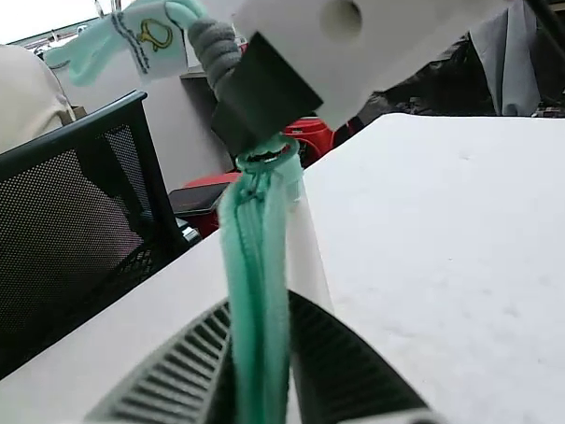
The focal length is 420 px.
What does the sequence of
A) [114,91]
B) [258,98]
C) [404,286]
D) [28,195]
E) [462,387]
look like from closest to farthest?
[258,98]
[462,387]
[404,286]
[28,195]
[114,91]

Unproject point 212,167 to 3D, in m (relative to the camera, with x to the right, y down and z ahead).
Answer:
(-0.432, -0.274, 2.606)

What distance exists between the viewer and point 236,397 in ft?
0.328

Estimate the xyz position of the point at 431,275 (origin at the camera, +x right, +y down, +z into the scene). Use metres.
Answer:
(0.137, 0.059, 0.385)

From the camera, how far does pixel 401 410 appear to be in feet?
0.265

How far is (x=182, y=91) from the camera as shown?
2387 millimetres

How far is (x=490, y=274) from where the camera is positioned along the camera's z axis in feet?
1.198

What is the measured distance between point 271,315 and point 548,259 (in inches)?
13.33

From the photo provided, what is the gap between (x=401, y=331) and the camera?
1.132 feet

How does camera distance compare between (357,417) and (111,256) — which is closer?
(357,417)

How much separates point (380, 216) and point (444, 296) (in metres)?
0.147

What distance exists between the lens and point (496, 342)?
1.016 ft

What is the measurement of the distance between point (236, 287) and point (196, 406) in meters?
0.036

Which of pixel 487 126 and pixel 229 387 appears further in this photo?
pixel 487 126

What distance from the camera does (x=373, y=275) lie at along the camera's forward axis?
409 millimetres

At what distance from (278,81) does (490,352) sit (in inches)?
11.02

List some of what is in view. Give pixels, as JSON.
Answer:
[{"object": "black mesh chair", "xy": [72, 204]}, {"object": "small white tag", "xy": [157, 37]}]

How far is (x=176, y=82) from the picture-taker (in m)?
2.352
